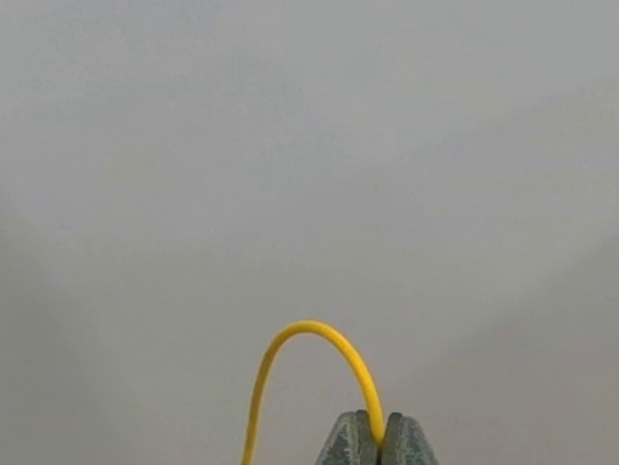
What's nearer the camera in this picture, pixel (445, 71) or pixel (435, 450)?
=> Pixel (445, 71) is nearer the lens.
Distance from pixel (435, 450) to pixel (51, 431)?
=> Roughly 350 mm in a straight line.
Find the distance between pixel (298, 308) and pixel (459, 190).
=> They're about 169 mm apart.
If I drew a straight line from pixel (44, 210) to pixel (445, 71), how long would it be?
=> About 328 mm.
depth of pixel (459, 190)
=> About 782 mm from the camera.
camera to pixel (136, 295) distance pls
=> Estimated at 742 mm.
